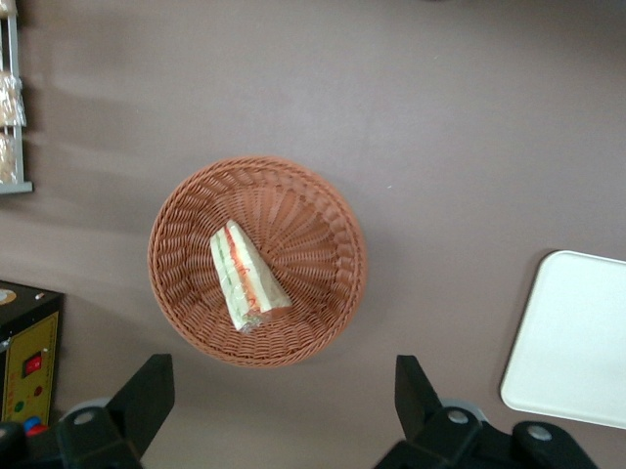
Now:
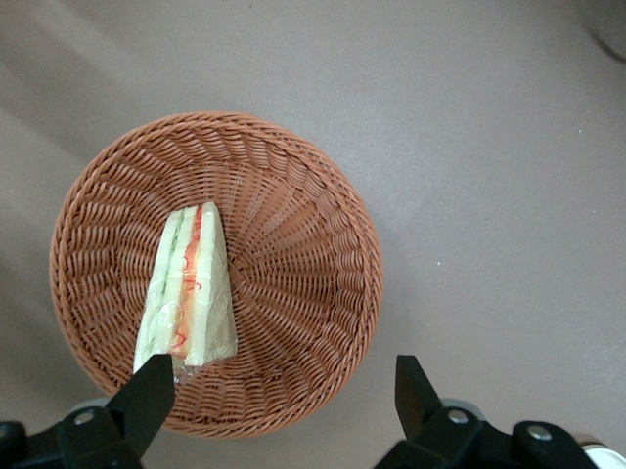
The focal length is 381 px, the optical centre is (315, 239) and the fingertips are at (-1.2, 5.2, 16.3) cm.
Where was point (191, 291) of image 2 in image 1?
[245, 274]
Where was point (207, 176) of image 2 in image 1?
[219, 206]
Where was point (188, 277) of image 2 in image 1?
[239, 267]
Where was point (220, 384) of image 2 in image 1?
[292, 328]
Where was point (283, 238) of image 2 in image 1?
[284, 220]
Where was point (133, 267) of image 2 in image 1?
[204, 283]
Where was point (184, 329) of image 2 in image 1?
[251, 295]
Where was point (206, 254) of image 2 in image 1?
[243, 250]
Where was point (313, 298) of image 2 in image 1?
[321, 247]
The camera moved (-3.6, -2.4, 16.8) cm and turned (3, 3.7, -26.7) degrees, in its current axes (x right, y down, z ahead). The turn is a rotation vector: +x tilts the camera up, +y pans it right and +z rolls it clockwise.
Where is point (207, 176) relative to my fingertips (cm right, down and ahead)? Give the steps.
Match in image 1: (219, 206)
Lens distortion: small
Corrected for the turn = (219, 206) rotated by (-3, -3.7, 26.7) degrees = (215, 179)
Disparity in x = 215 - 207 = 8 px, too small to triangulate
Depth by eye ~ 35.8 cm
Right of the camera = (x - centre x) * depth / focal length = (207 - 315) * 35.8 / 381 = -10.1 cm
Down from the camera = (y - centre y) * depth / focal length = (176 - 239) * 35.8 / 381 = -5.9 cm
Offset = (right, down, depth) - fingertips = (-10.1, -5.9, 35.8) - (-1.2, 5.2, 16.3) = (-8.9, -11.1, 19.5) cm
Is that point where the fingertips would close? no
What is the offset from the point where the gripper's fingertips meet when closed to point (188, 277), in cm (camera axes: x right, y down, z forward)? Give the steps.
Match in image 1: (239, 267)
Lens distortion: small
Corrected for the turn = (239, 267) rotated by (-3, -3.7, 26.7) degrees = (204, 243)
Disparity in y = 243 - 277 = -34 px
Pixels from centre = 243 - 239 = 4 px
Depth = (focal length * move down - pixels from centre * move ahead) / disparity = (381 * (-2.4) - 4 * 16.8) / (-34) = (-914.4 - 67.2) / (-34) = -981.6 / (-34) = 28.9 cm
Right of the camera = (x - centre x) * depth / focal length = (188 - 315) * 28.9 / 381 = -9.6 cm
Down from the camera = (y - centre y) * depth / focal length = (277 - 239) * 28.9 / 381 = 2.9 cm
Offset = (right, down, depth) - fingertips = (-9.6, 2.9, 28.9) - (-1.2, 5.2, 16.3) = (-8.4, -2.3, 12.6) cm
Is that point where the fingertips would close? no
